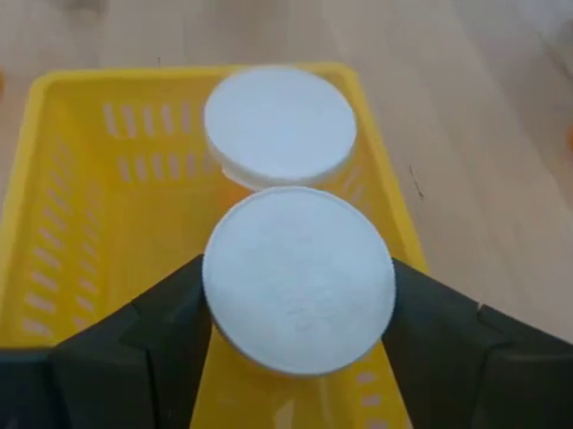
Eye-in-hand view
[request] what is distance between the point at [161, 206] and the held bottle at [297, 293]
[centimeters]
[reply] Around 9.7 cm, point to point.
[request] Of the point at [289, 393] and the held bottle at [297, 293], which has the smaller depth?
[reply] the held bottle at [297, 293]
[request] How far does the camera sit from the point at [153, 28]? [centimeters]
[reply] 22.9 cm, roughly.
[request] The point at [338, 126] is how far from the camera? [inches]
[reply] 4.6 in.
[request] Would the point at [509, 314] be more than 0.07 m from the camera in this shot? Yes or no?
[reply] yes
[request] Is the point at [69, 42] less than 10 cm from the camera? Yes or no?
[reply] no
